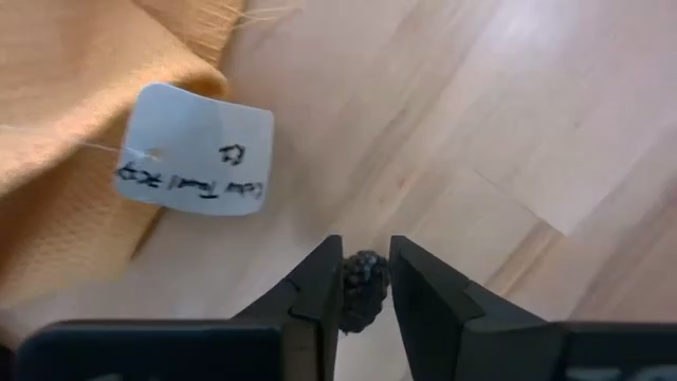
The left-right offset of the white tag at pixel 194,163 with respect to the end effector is 5.0 centimeters left.
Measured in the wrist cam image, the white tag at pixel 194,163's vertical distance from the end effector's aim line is 3.1 centimeters up.
